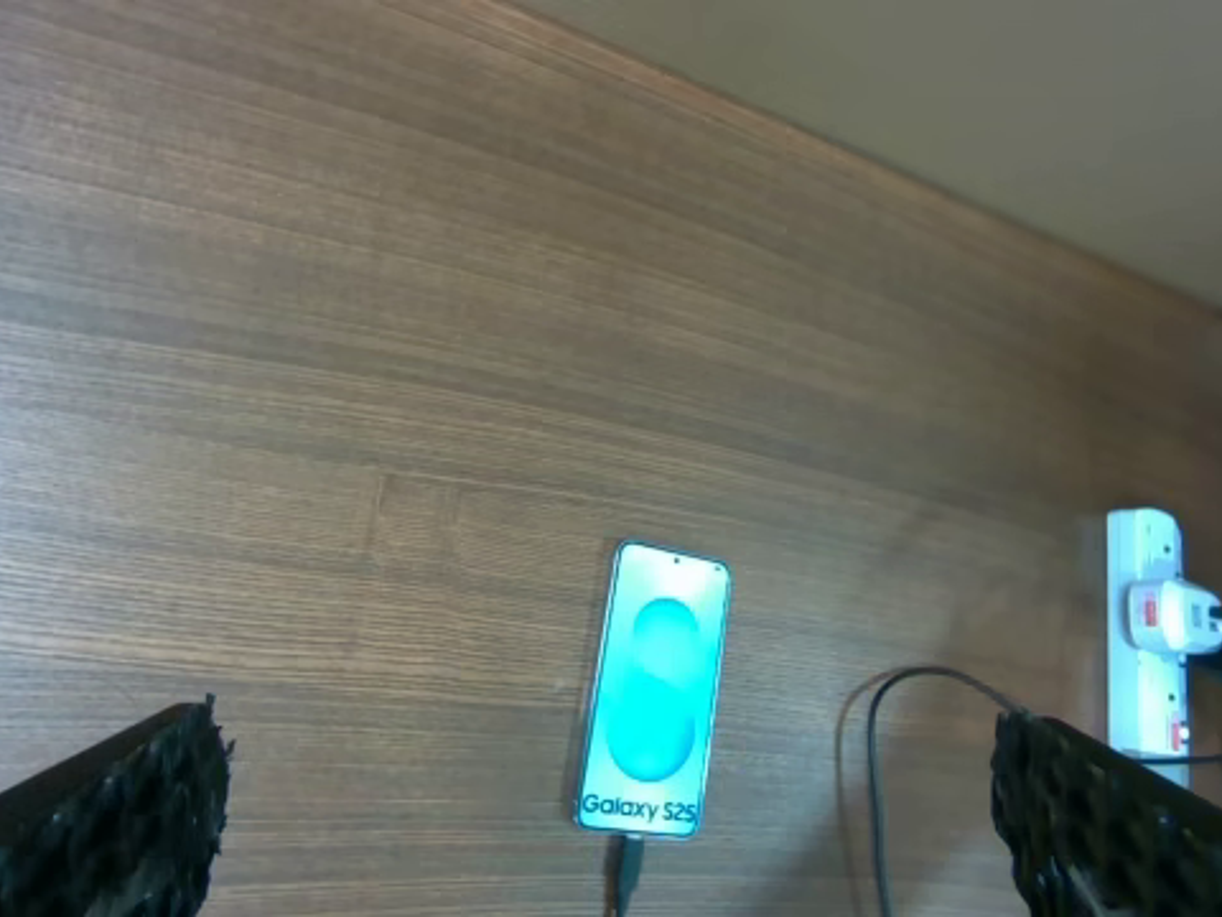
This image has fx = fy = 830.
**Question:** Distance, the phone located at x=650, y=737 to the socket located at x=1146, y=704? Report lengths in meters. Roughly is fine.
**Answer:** Somewhere around 0.39 m.

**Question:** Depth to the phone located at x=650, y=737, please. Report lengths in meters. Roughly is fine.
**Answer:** It's roughly 0.43 m from the lens.

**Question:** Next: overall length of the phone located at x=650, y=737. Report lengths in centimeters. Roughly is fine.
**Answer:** Probably 14 cm.

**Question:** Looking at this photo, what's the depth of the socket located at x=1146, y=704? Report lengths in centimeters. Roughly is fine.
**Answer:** Close to 58 cm.

